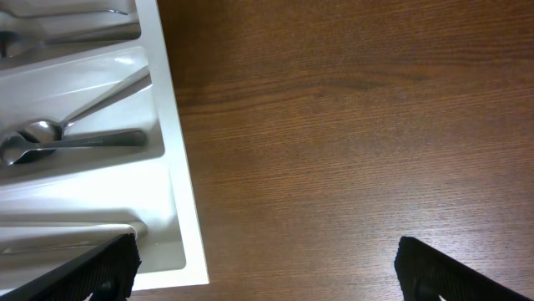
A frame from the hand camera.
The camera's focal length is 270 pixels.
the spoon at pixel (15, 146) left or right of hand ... left
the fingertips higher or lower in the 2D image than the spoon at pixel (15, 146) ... lower
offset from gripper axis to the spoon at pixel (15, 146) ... left 275 mm; down 48 mm
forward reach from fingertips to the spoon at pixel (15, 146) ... 195 mm
